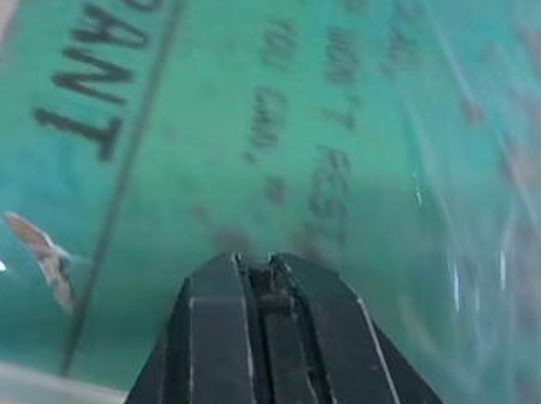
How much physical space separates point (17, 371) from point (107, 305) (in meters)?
0.016

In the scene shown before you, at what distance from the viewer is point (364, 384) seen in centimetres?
6.8

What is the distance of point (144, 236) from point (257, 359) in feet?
0.129

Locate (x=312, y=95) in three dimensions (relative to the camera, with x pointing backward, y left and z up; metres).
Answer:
(-0.124, -0.007, 0.019)

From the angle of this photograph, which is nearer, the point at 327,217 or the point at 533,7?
the point at 327,217

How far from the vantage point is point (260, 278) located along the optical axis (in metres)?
0.093

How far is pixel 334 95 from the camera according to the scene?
12.5 centimetres

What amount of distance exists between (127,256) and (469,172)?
0.215ft

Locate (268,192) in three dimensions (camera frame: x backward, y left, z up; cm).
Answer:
(-11.3, 0.0, 0.1)

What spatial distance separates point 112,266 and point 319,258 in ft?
0.115

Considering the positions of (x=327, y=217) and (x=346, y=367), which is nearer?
(x=346, y=367)

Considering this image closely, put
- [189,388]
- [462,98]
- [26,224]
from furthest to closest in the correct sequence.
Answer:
[462,98]
[26,224]
[189,388]

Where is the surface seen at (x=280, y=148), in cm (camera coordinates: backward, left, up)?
(-11.7, -0.2, 0.9)

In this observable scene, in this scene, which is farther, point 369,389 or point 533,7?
point 533,7

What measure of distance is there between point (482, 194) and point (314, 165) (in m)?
0.032

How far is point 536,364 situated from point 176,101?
7.6cm

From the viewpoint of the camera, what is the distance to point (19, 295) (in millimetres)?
92

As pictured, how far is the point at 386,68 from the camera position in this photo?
13.1cm

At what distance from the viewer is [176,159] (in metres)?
0.110

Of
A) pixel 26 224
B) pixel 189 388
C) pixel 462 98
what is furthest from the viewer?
pixel 462 98

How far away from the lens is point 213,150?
0.370 feet

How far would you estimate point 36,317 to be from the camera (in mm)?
92

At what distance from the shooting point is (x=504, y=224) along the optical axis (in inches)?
4.93
